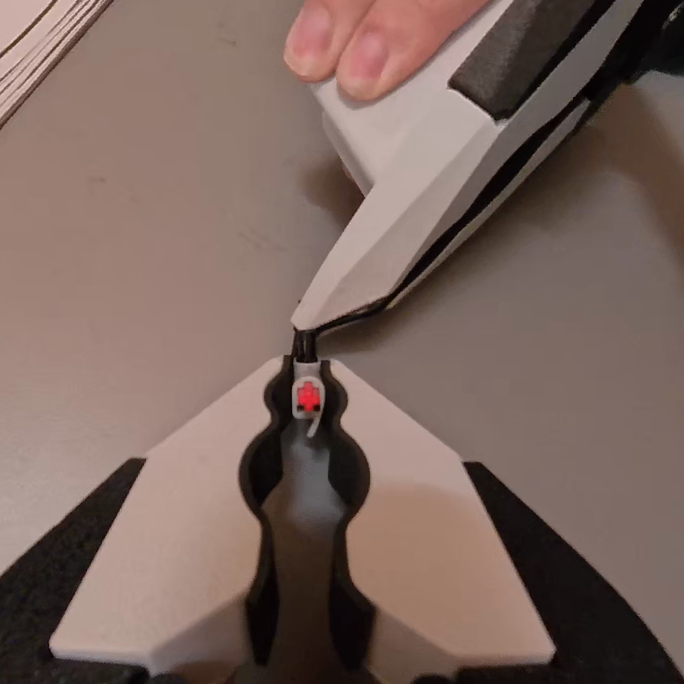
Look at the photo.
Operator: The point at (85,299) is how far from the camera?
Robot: 5.6 inches
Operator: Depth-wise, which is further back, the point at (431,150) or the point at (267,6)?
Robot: the point at (267,6)
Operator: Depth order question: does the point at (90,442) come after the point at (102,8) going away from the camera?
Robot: no
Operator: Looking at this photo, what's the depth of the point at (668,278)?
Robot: 8.6 inches
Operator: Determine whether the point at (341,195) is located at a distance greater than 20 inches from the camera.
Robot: no
